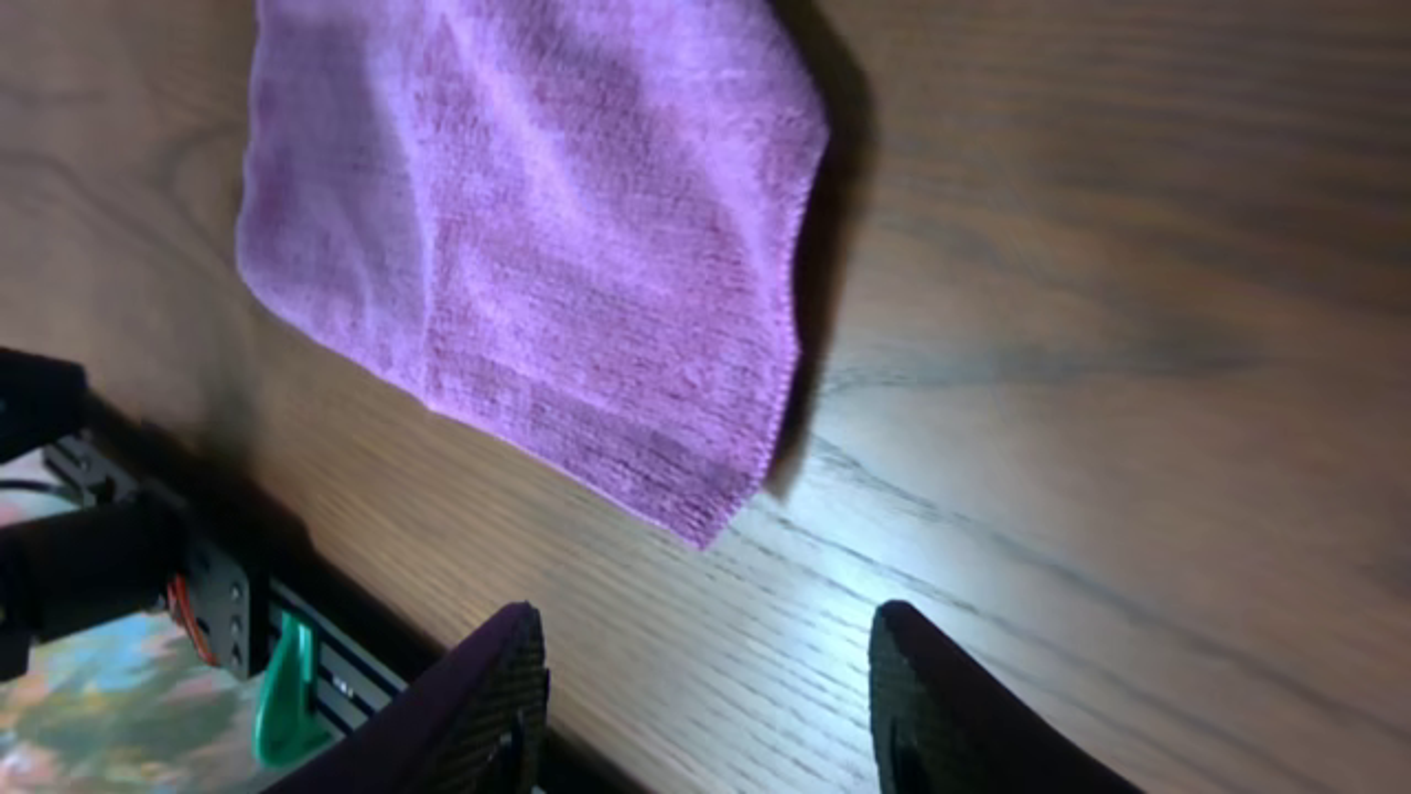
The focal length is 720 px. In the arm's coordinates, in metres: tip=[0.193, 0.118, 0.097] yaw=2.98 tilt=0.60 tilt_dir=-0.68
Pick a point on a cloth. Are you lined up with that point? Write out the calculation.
Cloth: at (532, 162)
Spot straight below the gripper: (916, 476)
Error right in the image ≈ -0.130 m
Error up in the image ≈ 0.090 m
Image right, in the arm's axes = (cos(yaw), sin(yaw)) = (cos(2.98), sin(2.98)) = (-0.987, 0.161)
Image up, in the arm's axes = (-sin(yaw), cos(yaw)) = (-0.161, -0.987)
Move = error right · image right + error up · image up = -0.130 · (-0.987, 0.161) + 0.090 · (-0.161, -0.987) = (0.114, -0.110) m
New position = tip + move = (0.193, 0.118) + (0.114, -0.110) = (0.307, 0.008) m
Distance to move = √(0.114² + (-0.110)²) = 0.158 m
Lined up (within 0.02 m)? 0.158 ≥ 0.02, so no
